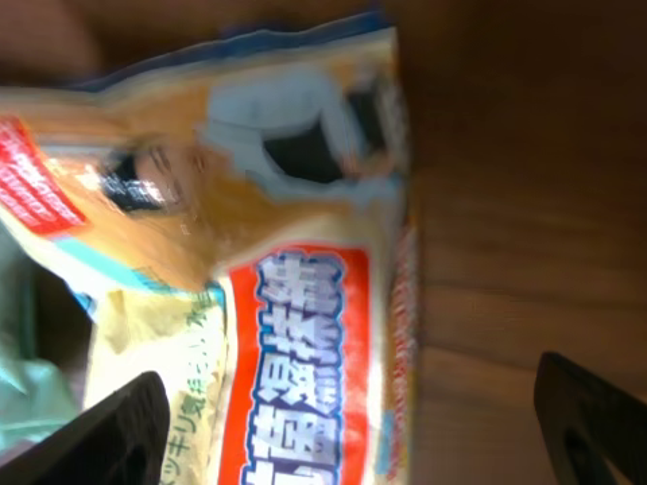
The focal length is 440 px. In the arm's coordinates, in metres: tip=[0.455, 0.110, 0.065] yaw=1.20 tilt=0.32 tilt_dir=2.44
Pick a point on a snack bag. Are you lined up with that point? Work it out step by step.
Snack bag: pixel (194, 181)
Where the gripper would land: (328, 354)
Error right in the image ≈ -0.034 m
Error up in the image ≈ 0.048 m
Image right, in the arm's axes = (cos(yaw), sin(yaw)) = (cos(1.20), sin(1.20)) = (0.362, 0.932)
Image up, in the arm's axes = (-sin(yaw), cos(yaw)) = (-0.932, 0.362)
Move = error right × image right + error up × image up = -0.034 × (0.362, 0.932) + 0.048 × (-0.932, 0.362) = (-0.057, -0.014) m
New position = tip + move = (0.455, 0.110) + (-0.057, -0.014) = (0.398, 0.096) m
Distance to move = √((-0.057)² + (-0.014)²) = 0.059 m
Lined up (within 0.02 m)? 0.059 ≥ 0.02, so no
